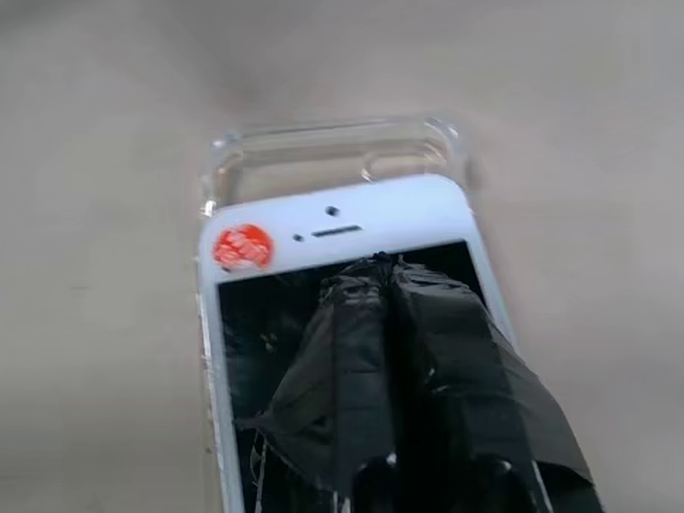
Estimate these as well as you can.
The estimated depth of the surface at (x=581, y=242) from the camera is 12.5 cm.
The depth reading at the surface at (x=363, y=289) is 8.7 cm.
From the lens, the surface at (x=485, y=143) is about 13.4 cm away.
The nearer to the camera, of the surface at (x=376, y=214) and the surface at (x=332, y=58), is the surface at (x=376, y=214).
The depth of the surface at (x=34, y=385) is 11.3 cm.
